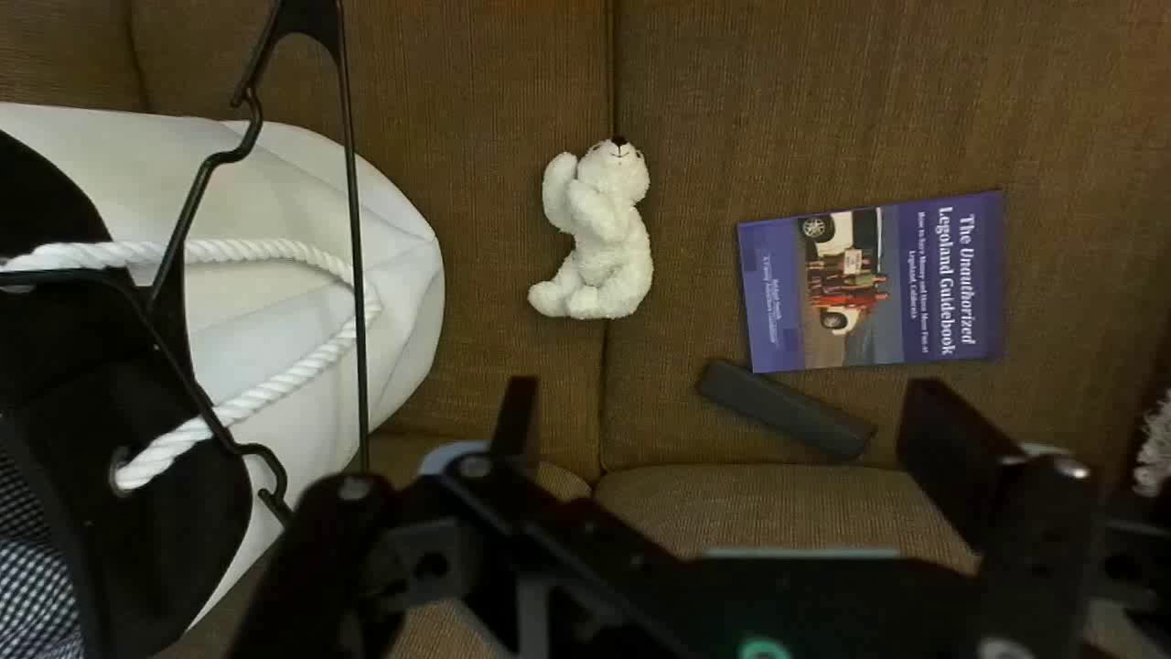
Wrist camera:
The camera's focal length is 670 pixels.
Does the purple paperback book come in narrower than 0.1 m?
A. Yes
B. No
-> B
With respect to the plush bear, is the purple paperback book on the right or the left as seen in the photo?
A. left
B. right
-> B
